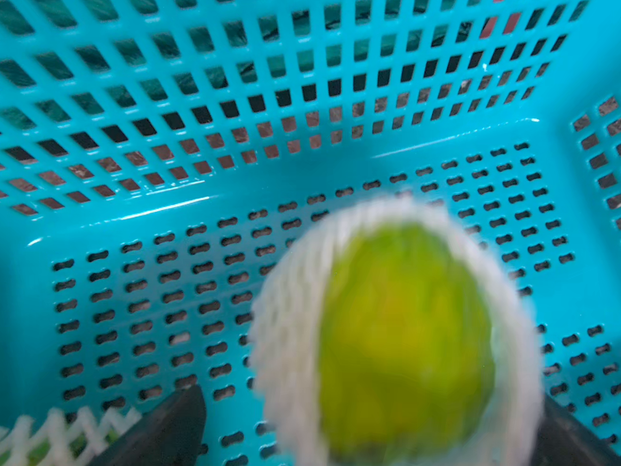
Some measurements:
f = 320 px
Input: Should the end effector go left or right so it's aligned with the blue basket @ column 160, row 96?
Output: left
